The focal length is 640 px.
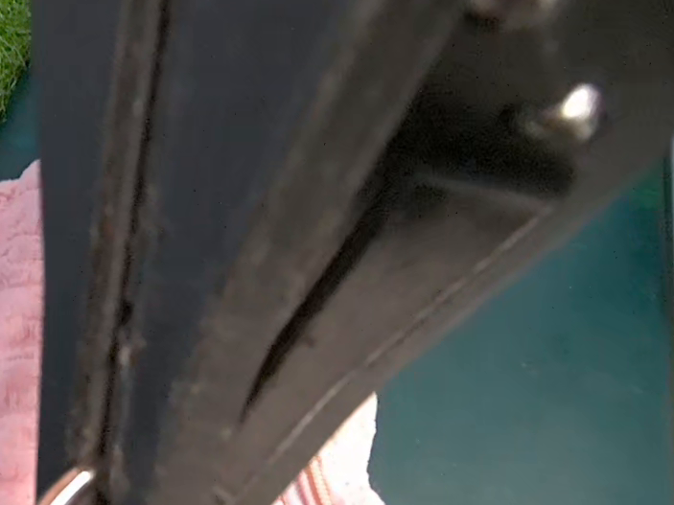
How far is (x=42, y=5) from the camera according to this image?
0.177 ft

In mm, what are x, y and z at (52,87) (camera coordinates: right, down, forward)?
(-24, -14, 54)

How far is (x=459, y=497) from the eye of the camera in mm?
273

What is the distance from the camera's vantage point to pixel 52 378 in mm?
59

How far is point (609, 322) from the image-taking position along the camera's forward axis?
352 millimetres

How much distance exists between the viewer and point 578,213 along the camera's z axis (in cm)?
6.8

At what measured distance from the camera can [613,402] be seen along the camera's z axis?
0.324 m

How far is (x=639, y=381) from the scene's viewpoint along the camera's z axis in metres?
0.335

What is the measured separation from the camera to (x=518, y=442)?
0.977 ft

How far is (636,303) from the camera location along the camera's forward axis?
36.4 cm
